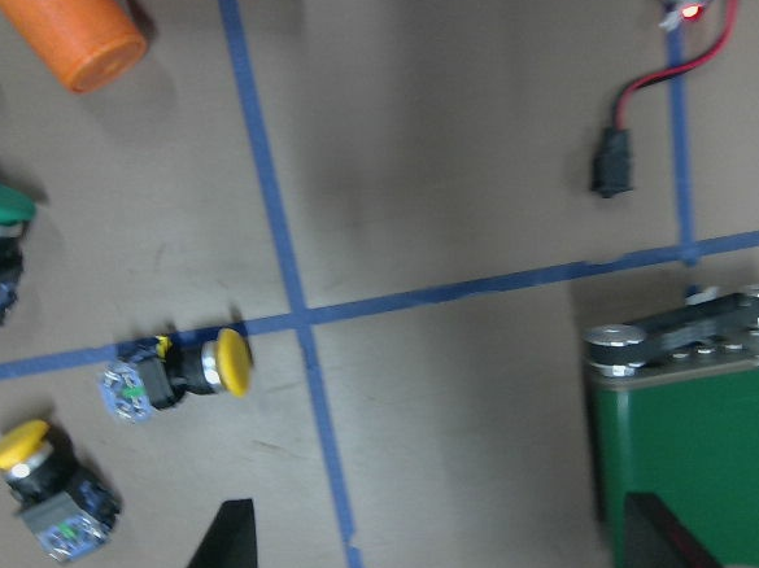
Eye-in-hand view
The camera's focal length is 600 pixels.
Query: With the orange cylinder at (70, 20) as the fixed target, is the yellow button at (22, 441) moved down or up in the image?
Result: up
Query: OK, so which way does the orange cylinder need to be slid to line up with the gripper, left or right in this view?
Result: right
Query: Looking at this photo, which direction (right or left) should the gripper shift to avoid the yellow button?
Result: right
